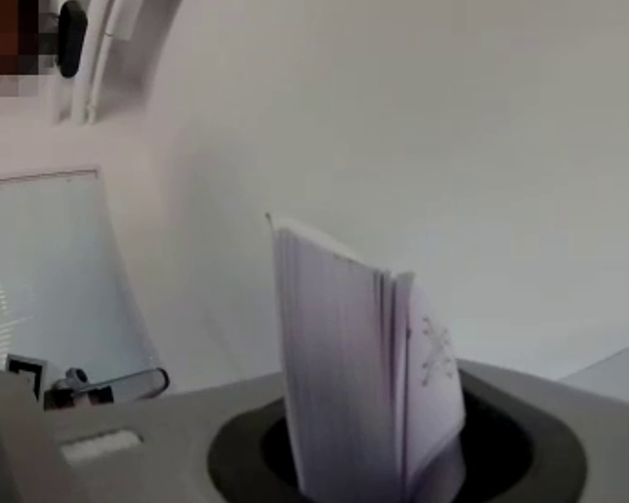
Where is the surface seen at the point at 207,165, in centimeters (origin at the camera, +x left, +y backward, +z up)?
(36.8, -92.9, 27.9)

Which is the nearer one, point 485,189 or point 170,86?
point 485,189

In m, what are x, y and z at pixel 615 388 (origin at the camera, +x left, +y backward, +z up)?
(-0.390, -0.218, -0.209)

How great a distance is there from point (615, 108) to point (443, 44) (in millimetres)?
264

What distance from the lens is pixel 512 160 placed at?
29.5cm

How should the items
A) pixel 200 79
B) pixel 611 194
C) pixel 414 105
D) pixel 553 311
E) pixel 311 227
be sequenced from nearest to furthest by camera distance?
pixel 611 194, pixel 553 311, pixel 414 105, pixel 311 227, pixel 200 79

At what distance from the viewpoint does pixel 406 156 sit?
415 millimetres

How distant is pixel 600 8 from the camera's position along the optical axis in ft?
0.479

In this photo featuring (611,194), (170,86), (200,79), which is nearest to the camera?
(611,194)

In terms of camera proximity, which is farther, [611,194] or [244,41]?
[244,41]

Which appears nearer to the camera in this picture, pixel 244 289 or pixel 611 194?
pixel 611 194

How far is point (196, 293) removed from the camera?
1.219m

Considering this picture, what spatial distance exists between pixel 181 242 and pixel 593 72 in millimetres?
1415

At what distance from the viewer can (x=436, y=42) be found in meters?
0.328

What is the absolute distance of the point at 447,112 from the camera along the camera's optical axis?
34.7 centimetres

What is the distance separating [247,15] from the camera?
0.657 metres

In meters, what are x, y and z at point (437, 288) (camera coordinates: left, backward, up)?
(-0.204, -0.434, -0.065)

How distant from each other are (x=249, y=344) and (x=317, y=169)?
69.1 cm

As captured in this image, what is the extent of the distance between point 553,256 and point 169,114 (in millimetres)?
1463

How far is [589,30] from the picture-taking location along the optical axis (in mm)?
168

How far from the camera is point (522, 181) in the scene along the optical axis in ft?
0.964

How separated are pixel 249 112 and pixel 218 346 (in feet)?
2.879

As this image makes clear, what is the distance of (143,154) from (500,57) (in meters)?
1.687
